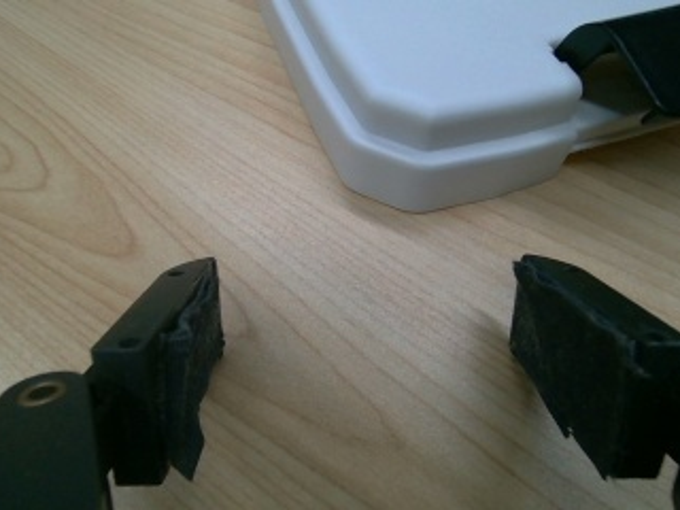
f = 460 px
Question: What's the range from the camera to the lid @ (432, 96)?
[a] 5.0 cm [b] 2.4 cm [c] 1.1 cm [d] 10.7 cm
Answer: [d]

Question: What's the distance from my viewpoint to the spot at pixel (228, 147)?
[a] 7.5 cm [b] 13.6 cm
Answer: [b]

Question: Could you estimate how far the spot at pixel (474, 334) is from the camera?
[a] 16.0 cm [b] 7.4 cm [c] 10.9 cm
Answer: [c]

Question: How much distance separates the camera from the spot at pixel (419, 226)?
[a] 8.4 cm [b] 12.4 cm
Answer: [b]

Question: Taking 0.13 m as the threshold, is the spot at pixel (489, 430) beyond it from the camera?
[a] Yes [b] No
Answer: [b]

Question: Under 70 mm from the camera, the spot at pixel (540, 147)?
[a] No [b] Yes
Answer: [a]

